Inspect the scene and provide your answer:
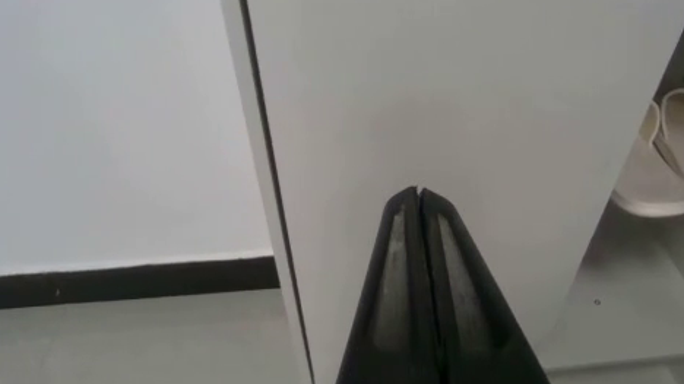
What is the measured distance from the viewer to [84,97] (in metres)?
0.65

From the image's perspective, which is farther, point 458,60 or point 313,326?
point 313,326

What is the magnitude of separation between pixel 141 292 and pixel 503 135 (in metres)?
0.76

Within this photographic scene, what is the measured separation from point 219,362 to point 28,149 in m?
0.42

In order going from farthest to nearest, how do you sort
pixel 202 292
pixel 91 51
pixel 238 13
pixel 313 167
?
pixel 202 292 > pixel 91 51 > pixel 313 167 > pixel 238 13

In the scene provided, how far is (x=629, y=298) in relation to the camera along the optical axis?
0.65 metres

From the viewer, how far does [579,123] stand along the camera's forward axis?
1.076ft

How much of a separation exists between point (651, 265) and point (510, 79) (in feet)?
1.84

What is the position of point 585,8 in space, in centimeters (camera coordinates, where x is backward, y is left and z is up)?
(-27.4, -14.1, 10.7)

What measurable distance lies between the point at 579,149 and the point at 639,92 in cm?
5.3

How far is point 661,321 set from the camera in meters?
0.62

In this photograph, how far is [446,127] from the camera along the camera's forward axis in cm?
32.0

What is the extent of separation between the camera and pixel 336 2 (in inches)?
10.28

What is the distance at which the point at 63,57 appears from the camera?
616mm

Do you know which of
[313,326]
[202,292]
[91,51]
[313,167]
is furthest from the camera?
[202,292]

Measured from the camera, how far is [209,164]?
72.7 centimetres

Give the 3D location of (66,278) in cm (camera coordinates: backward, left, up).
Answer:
(-85.6, 47.2, -15.0)

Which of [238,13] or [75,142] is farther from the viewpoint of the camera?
[75,142]

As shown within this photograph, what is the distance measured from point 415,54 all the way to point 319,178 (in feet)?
0.35

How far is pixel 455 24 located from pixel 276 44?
0.10 meters

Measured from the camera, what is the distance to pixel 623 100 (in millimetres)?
318

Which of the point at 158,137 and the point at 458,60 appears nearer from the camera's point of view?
the point at 458,60

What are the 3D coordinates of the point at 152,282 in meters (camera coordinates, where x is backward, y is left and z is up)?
(-0.872, 0.334, -0.162)
